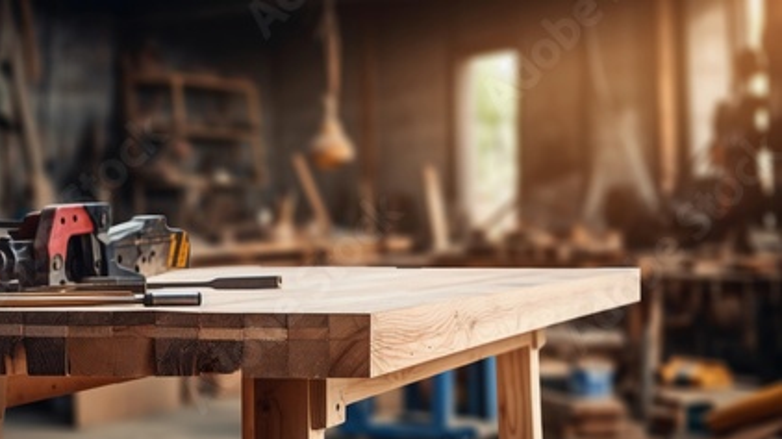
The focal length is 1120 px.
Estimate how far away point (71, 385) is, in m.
2.244
